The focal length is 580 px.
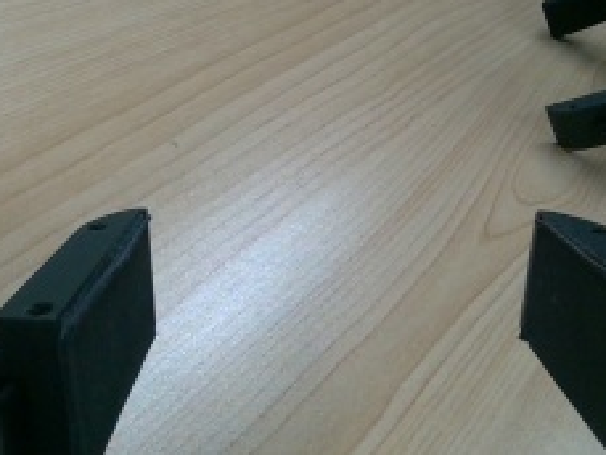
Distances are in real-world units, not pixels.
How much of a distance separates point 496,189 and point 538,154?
0.119ft

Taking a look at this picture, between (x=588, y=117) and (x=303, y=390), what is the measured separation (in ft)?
0.567

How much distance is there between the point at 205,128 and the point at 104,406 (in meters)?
0.157

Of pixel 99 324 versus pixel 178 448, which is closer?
pixel 99 324

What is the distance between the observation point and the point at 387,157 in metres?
0.235

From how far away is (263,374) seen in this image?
0.169m

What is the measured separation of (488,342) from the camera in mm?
193

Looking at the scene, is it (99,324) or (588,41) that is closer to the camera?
(99,324)

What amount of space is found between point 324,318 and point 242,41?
0.462 ft

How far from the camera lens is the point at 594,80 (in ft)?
1.008

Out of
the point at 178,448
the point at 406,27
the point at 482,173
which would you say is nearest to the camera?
the point at 178,448

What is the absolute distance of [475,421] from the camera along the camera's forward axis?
0.575 feet

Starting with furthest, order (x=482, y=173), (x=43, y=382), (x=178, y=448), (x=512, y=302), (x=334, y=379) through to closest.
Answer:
(x=482, y=173), (x=512, y=302), (x=334, y=379), (x=178, y=448), (x=43, y=382)

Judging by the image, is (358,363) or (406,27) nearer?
(358,363)

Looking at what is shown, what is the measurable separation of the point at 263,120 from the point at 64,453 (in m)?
0.177

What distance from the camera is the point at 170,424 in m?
0.155

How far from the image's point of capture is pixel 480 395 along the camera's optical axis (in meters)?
0.181

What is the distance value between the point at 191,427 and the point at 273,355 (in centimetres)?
3.2

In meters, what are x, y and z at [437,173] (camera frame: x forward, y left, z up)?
(0.236, -0.055, 0.022)

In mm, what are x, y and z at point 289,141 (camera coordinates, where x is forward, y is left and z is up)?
(228, 5, 34)

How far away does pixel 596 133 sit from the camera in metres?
0.251

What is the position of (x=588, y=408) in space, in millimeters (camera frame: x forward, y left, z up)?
(86, -42, -27)

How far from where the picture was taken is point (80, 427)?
7.1 centimetres
